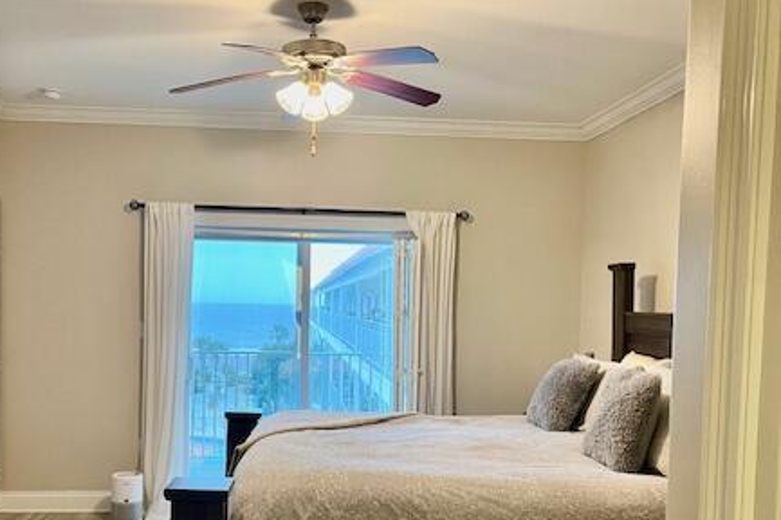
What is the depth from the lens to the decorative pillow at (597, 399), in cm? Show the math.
Edges: (613, 361), (578, 430)
True size across the line of sight ≈ 39.3 cm
Size in the image = √((613 − 578)² + (430 − 361)²) = 77 px
Focal length ≈ 770 px
Depth = focal length × true size / size in the image = 770 × 39.3 / 77 = 393.0 cm
